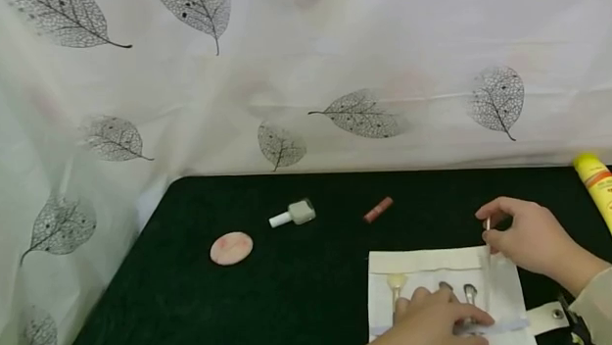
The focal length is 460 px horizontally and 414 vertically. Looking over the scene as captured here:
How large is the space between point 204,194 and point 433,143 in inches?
15.66

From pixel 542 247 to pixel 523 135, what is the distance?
22.2 cm

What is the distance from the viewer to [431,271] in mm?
606

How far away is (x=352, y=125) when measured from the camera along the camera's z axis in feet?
2.214

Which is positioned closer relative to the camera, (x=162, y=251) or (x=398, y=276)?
(x=398, y=276)

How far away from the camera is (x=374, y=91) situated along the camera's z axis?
62.1cm

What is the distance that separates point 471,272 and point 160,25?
1.752ft

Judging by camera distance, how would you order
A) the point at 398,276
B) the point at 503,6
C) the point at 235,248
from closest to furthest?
the point at 503,6 → the point at 398,276 → the point at 235,248

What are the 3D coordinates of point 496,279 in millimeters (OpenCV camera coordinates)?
(239, 150, 576)

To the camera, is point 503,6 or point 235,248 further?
point 235,248

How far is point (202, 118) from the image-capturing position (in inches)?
28.98

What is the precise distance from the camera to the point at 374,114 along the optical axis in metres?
0.651

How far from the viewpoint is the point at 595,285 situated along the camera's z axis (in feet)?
1.374

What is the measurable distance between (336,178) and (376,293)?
24.2 centimetres

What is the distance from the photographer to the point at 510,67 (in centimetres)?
55.6

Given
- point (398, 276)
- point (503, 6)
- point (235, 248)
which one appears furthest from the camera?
point (235, 248)

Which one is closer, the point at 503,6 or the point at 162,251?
the point at 503,6

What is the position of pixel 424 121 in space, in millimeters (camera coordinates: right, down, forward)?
(170, -80, 649)

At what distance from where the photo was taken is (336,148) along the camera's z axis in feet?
2.350

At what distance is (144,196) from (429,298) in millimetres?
521

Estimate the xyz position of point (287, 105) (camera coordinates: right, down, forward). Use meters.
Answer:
(-0.026, -0.107, 0.672)

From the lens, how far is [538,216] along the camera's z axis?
0.497m

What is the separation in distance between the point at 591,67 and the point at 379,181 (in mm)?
369
